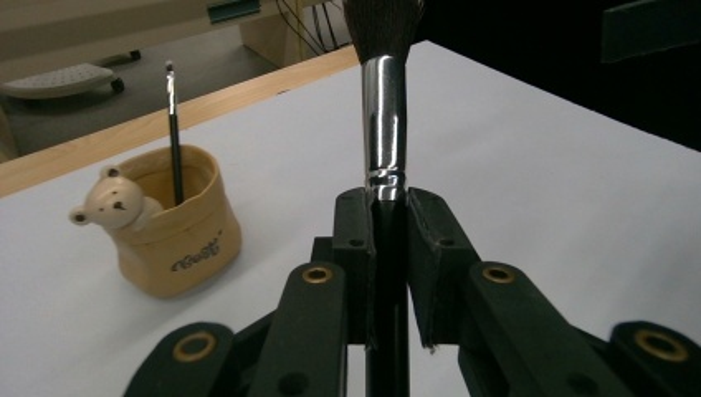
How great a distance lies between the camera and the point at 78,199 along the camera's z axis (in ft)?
1.060

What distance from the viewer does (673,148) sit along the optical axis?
383 mm

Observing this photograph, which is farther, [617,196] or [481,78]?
[481,78]

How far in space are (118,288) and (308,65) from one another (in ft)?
1.367

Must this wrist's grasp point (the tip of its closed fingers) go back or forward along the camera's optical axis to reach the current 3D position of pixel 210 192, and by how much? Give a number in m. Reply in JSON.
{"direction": "forward", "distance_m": 0.114}

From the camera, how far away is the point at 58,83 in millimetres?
1475

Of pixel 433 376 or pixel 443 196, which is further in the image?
pixel 443 196

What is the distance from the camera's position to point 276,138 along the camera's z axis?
15.35 inches

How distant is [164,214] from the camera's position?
0.689ft

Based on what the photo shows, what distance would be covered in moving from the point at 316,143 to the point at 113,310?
9.15 inches

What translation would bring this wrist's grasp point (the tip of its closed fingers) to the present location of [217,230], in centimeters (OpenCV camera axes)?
(-10.1, 1.5, 13.1)

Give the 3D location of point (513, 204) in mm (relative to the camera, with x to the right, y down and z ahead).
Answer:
(146, 5, 323)

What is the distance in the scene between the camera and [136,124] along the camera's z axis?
0.441 metres

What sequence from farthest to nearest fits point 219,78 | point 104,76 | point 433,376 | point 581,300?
point 219,78
point 104,76
point 581,300
point 433,376

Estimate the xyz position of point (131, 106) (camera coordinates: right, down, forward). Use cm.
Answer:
(-97.4, -40.6, 157.9)

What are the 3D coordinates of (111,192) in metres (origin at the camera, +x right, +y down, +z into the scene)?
(-0.126, -0.003, 0.187)

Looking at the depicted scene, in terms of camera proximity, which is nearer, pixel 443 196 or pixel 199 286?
pixel 199 286

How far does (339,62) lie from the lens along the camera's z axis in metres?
0.567

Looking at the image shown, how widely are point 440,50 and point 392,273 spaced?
546 millimetres

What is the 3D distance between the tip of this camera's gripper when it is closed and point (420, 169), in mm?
252

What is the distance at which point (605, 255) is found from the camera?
0.928 feet

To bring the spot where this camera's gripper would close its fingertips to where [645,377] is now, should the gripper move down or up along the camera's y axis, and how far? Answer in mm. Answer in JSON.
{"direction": "down", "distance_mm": 19}

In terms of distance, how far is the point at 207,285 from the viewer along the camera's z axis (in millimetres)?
262

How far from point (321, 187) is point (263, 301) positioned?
122 millimetres

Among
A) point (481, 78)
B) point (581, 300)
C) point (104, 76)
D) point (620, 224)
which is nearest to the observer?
point (581, 300)

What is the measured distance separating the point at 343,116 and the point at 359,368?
11.16 inches
